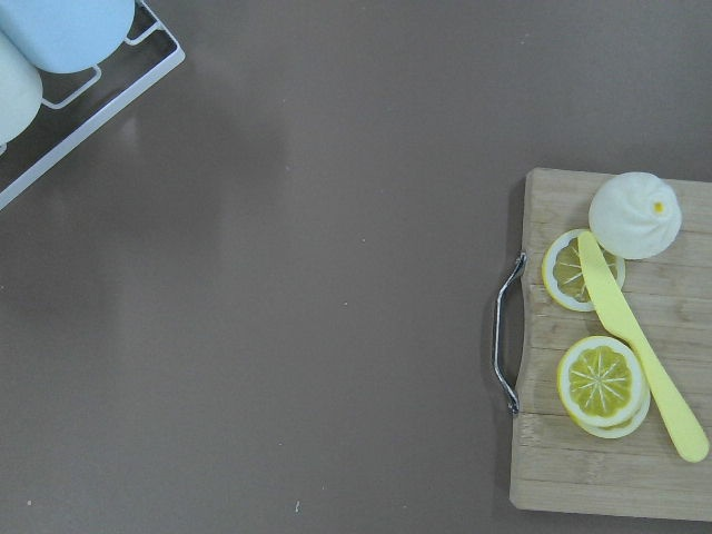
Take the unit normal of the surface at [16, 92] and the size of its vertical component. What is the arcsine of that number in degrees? 2
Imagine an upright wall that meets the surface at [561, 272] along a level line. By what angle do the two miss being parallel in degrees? 88
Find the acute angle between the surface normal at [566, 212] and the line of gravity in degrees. 2
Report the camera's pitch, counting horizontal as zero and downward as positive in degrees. 83
